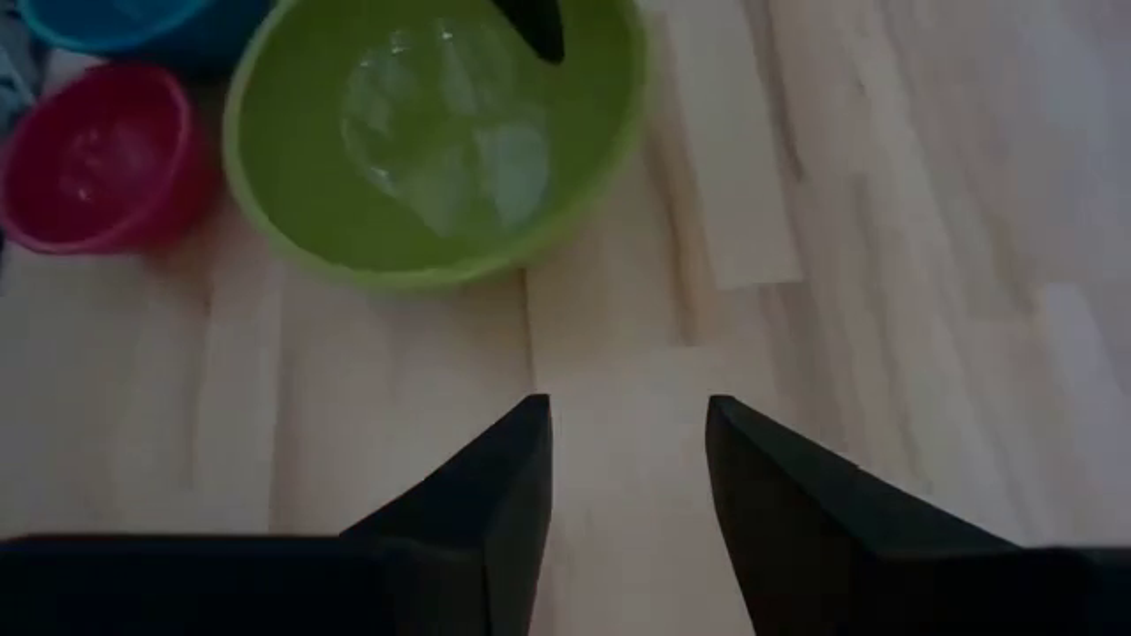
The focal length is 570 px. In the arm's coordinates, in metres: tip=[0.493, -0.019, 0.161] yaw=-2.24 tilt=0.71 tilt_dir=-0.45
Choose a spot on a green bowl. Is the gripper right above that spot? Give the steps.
Green bowl: pixel (426, 147)
Where the gripper would land: (654, 474)
Error right in the image ≈ -0.113 m
Error up in the image ≈ 0.172 m
Image right, in the arm's axes = (cos(yaw), sin(yaw)) = (cos(-2.24), sin(-2.24)) = (-0.620, -0.784)
Image up, in the arm's axes = (-sin(yaw), cos(yaw)) = (0.784, -0.620)
Move = error right * image right + error up * image up = -0.113 * (-0.620, -0.784) + 0.172 * (0.784, -0.620) = (0.205, -0.018) m
Goal = tip + move = (0.493, -0.019) + (0.205, -0.018) = (0.698, -0.037) m
Length of the move = sqrt(0.205^2 + (-0.018)^2) = 0.206 m
Lined up (within 0.02 m)? 0.206 >= 0.02, so no
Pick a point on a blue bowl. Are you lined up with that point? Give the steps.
Blue bowl: pixel (179, 34)
Where the gripper would land: (654, 474)
Error right in the image ≈ -0.243 m
Error up in the image ≈ 0.230 m
Image right, in the arm's axes = (cos(yaw), sin(yaw)) = (cos(-2.24), sin(-2.24)) = (-0.620, -0.784)
Image up, in the arm's axes = (-sin(yaw), cos(yaw)) = (0.784, -0.620)
Move = error right * image right + error up * image up = -0.243 * (-0.620, -0.784) + 0.230 * (0.784, -0.620) = (0.331, 0.048) m
Goal = tip + move = (0.493, -0.019) + (0.331, 0.048) = (0.824, 0.029) m
Length of the move = sqrt(0.331^2 + 0.048^2) = 0.334 m
Lined up (within 0.02 m)? 0.334 >= 0.02, so no
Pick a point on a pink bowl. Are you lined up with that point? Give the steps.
Pink bowl: pixel (112, 165)
Where the gripper would land: (654, 474)
Error right in the image ≈ -0.314 m
Error up in the image ≈ 0.181 m
Image right, in the arm's axes = (cos(yaw), sin(yaw)) = (cos(-2.24), sin(-2.24)) = (-0.620, -0.784)
Image up, in the arm's axes = (-sin(yaw), cos(yaw)) = (0.784, -0.620)
Move = error right * image right + error up * image up = -0.314 * (-0.620, -0.784) + 0.181 * (0.784, -0.620) = (0.337, 0.134) m
Goal = tip + move = (0.493, -0.019) + (0.337, 0.134) = (0.830, 0.115) m
Length of the move = sqrt(0.337^2 + 0.134^2) = 0.363 m
Lined up (within 0.02 m)? 0.363 >= 0.02, so no
